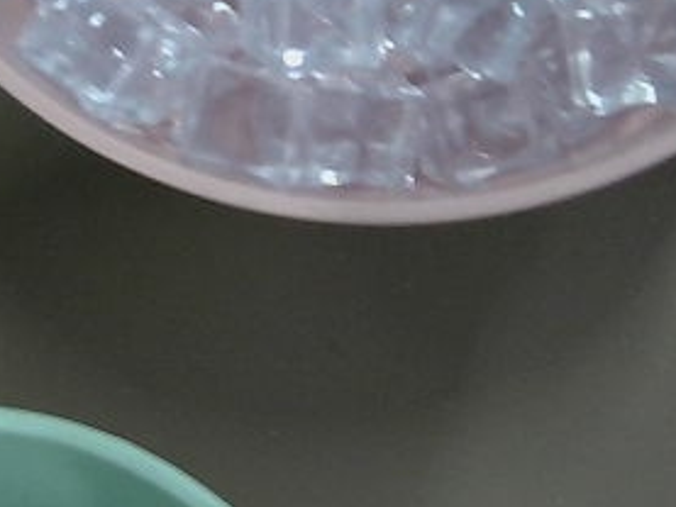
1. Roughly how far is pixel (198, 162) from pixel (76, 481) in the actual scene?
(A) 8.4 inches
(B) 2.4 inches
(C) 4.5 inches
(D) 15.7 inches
(B) 2.4 inches
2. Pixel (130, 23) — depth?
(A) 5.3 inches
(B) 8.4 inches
(B) 8.4 inches
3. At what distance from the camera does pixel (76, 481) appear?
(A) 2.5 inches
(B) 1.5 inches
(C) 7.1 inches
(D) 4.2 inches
(C) 7.1 inches
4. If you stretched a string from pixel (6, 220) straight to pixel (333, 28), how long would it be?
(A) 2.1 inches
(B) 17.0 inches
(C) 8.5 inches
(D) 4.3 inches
(D) 4.3 inches
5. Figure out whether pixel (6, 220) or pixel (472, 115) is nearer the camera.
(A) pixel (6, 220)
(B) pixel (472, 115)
(B) pixel (472, 115)
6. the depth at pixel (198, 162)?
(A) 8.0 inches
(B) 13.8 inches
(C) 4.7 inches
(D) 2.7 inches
(A) 8.0 inches
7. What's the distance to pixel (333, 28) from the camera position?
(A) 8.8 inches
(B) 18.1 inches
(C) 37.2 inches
(A) 8.8 inches
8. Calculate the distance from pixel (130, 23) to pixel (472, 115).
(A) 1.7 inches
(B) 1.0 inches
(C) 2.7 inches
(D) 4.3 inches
(C) 2.7 inches
